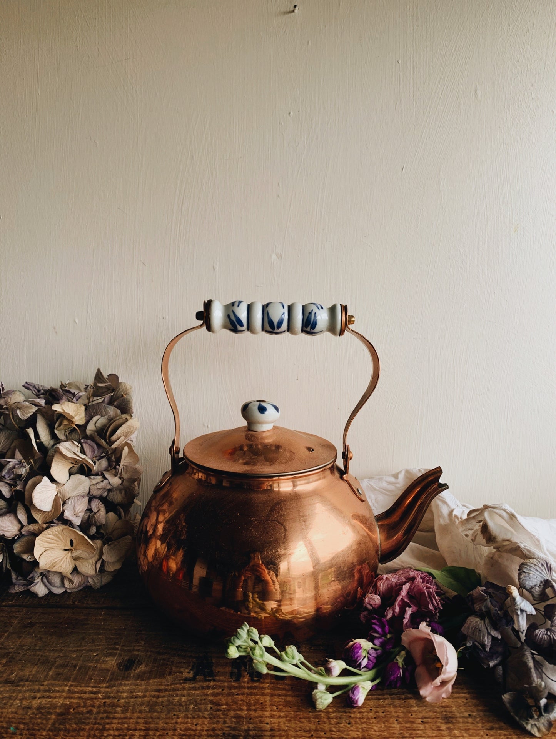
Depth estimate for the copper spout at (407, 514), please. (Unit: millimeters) About 500 millimeters.
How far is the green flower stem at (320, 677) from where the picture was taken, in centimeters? About 41.4 centimeters.
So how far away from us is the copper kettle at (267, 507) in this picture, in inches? About 17.3 inches.
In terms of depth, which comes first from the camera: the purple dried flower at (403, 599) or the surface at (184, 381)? The purple dried flower at (403, 599).
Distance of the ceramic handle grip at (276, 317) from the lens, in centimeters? About 47.6 centimeters.
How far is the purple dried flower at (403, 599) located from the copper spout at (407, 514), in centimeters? About 6.9 centimeters.
